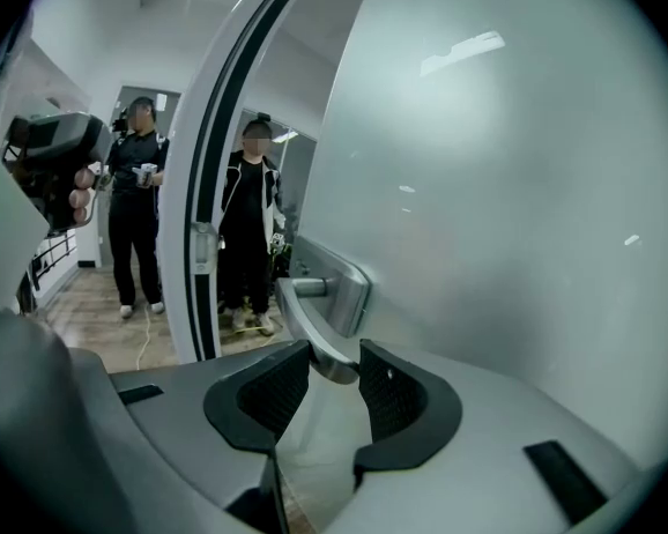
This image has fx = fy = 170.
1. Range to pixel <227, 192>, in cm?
94.5 centimetres
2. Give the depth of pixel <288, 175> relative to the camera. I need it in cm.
229.2 centimetres
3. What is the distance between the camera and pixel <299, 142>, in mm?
2181 millimetres
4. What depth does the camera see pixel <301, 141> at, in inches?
85.9 inches
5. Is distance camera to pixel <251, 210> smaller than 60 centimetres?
No
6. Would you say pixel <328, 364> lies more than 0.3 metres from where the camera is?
No
